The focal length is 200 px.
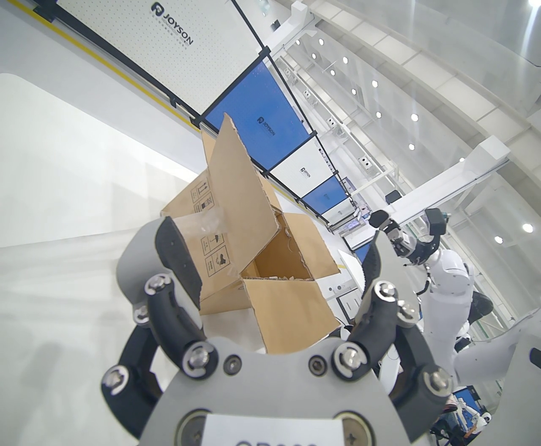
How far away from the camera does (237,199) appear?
0.31 metres

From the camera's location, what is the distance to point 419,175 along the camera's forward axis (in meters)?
6.19

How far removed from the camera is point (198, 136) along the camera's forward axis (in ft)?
7.63

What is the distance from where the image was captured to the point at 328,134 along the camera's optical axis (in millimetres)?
6938

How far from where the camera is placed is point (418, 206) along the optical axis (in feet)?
18.26

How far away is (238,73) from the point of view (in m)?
2.15

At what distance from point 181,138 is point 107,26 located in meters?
1.02

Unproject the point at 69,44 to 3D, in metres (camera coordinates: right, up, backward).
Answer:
(-1.533, 1.327, -1.305)

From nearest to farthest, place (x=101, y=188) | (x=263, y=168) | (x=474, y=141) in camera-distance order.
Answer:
(x=101, y=188)
(x=263, y=168)
(x=474, y=141)

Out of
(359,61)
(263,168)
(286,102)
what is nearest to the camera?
(286,102)

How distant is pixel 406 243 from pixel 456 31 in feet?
25.33

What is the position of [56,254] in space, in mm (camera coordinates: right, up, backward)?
(-299, -42, -255)

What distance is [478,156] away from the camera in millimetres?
4977

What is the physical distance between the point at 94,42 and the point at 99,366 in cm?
248.9

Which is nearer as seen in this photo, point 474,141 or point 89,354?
point 89,354

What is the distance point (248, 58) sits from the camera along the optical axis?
6.717 feet

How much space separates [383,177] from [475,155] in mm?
2353

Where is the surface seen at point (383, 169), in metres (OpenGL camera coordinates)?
(3.560, 1.765, -6.560)

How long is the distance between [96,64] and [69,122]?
1831 mm

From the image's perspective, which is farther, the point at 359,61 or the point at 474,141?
the point at 359,61

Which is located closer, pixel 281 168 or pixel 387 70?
pixel 281 168

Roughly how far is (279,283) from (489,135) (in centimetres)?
762.9

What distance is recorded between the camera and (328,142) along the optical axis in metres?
6.93
